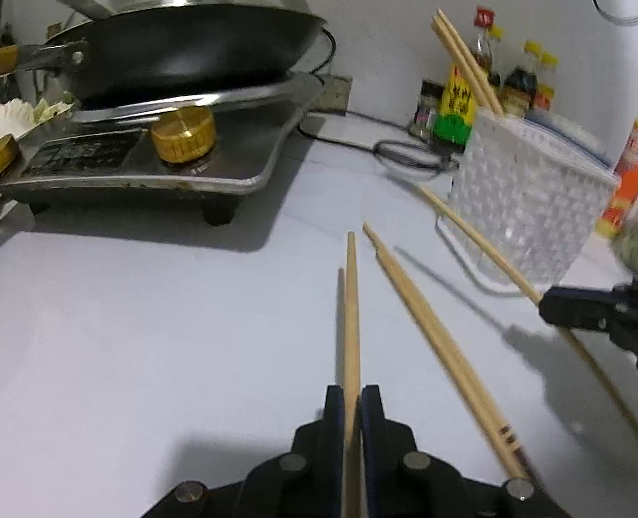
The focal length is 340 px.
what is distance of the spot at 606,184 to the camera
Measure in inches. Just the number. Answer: 6.6
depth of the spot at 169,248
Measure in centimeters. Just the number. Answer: 23.2
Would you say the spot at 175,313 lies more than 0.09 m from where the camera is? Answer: yes
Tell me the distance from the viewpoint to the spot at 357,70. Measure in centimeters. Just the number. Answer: 55.2
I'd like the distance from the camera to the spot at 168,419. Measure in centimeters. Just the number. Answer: 13.2
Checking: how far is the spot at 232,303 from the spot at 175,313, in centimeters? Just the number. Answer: 3.5
